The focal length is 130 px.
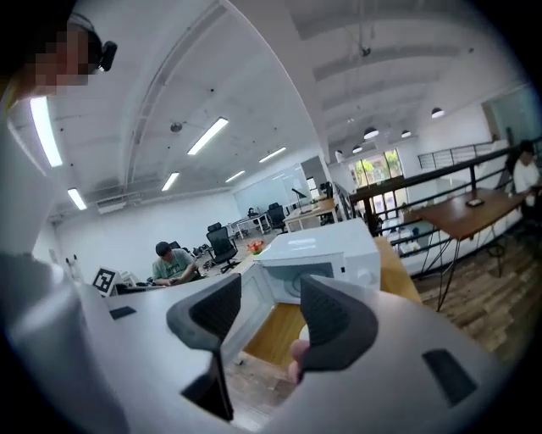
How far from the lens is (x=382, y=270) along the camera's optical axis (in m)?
0.43

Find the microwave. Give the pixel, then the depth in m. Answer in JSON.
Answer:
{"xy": [318, 254], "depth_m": 0.363}

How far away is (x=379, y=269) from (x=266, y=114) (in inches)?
161.95

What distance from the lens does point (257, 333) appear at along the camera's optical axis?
385mm

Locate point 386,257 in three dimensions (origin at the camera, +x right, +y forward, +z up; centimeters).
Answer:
(57.3, 49.2, -21.1)

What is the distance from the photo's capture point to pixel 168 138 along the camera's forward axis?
2.39 m

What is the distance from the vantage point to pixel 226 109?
240.0 cm

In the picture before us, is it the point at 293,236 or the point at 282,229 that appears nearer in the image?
the point at 293,236

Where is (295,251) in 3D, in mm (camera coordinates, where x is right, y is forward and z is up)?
(85, 431, -127)

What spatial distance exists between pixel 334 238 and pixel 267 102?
11.956 feet

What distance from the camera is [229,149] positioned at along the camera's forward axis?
4234 millimetres

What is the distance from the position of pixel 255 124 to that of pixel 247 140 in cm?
82.4

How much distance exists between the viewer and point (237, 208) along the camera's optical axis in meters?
6.60

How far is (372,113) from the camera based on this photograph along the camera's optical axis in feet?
10.60

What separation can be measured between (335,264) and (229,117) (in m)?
3.73

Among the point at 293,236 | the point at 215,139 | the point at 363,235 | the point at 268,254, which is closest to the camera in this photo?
the point at 363,235

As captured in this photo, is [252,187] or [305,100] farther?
[252,187]

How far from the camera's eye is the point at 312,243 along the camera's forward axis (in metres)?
0.44
